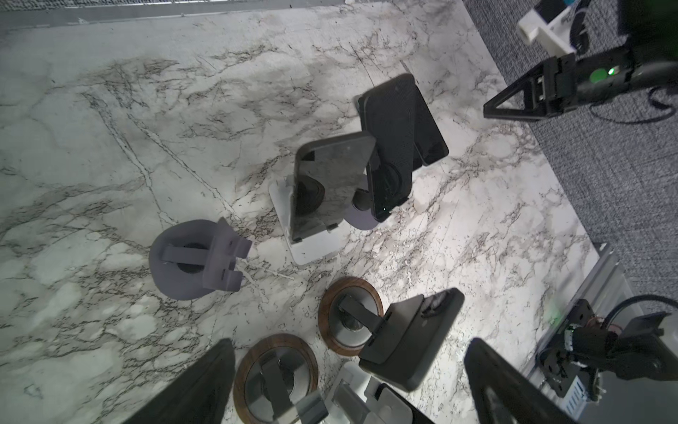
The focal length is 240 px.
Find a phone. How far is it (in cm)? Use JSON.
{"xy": [389, 112], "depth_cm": 23.7}
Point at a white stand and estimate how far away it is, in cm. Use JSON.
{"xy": [319, 245], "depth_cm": 32.4}
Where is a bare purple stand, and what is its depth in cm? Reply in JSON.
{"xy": [196, 249], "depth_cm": 25.3}
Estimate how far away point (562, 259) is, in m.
0.520
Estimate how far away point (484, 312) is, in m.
0.410
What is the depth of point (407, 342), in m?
0.172
